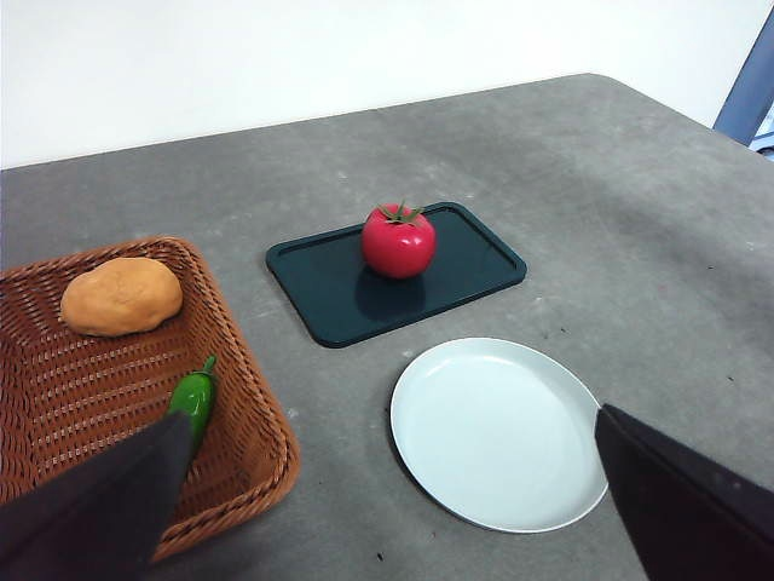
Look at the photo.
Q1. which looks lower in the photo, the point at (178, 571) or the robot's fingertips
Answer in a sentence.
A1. The point at (178, 571) is lower in the photo.

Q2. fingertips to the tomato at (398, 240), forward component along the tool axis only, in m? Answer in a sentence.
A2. The approach depth from the fingertips to the tomato at (398, 240) is about 0.433 m.

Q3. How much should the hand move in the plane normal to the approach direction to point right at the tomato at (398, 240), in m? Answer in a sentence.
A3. To center the tomato at (398, 240) on the tool axis, the gripper moves 0.001 m to the right and 0.075 m down.

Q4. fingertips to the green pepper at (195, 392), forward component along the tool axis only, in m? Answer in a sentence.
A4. The approach depth from the fingertips to the green pepper at (195, 392) is about 0.261 m.

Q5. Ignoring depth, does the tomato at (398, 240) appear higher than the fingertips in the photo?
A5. Yes.

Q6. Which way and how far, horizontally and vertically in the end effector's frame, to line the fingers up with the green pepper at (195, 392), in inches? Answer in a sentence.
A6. Aligning the claw with the green pepper at (195, 392) in the gripper frame takes 6.0 in to the left and 5.8 in down.

